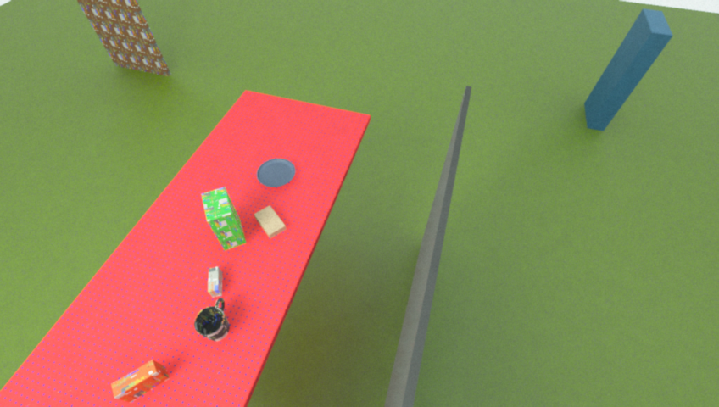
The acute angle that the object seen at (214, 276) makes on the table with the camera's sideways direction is 77 deg.
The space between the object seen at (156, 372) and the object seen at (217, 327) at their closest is 0.107 metres.
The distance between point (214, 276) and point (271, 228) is 0.218 metres.
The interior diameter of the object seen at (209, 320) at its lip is 0.070 metres.
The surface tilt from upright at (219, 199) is 90 deg.
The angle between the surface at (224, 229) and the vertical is 0 deg.
